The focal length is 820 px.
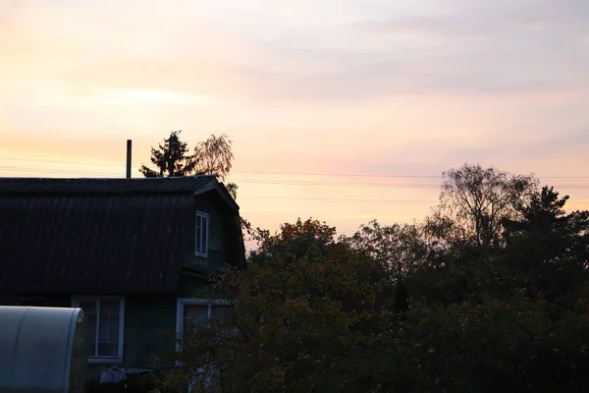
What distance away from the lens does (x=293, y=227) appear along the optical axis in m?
33.2

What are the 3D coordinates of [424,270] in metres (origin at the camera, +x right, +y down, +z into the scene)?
(6.73, 3.83, 42.16)

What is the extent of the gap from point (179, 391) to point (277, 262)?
15.9 ft

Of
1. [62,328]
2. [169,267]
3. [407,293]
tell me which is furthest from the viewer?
[407,293]

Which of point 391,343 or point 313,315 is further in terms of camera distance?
point 313,315

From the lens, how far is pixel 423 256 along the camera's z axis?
6144cm

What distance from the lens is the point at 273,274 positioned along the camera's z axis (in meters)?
17.4

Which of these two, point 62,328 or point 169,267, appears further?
point 169,267

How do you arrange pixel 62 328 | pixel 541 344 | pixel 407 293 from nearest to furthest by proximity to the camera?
1. pixel 541 344
2. pixel 62 328
3. pixel 407 293

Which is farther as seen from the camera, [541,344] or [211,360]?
[211,360]

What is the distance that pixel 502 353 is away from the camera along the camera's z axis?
1080 centimetres

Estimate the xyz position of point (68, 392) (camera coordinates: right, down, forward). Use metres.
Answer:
(-3.94, 3.41, 14.21)

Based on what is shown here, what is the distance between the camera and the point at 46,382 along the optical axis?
14117mm

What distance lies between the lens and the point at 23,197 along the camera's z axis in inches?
1080

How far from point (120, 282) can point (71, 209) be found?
11.8ft

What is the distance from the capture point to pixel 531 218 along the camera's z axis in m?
48.1

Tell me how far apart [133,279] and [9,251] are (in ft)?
14.9

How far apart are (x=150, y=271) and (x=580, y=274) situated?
55.2 feet

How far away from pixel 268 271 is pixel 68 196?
12.4 metres

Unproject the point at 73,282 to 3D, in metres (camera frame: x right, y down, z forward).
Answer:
(-6.85, 2.66, 25.23)

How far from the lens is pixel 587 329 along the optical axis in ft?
35.4

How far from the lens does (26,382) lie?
46.2ft

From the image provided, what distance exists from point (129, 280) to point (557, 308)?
14833 mm
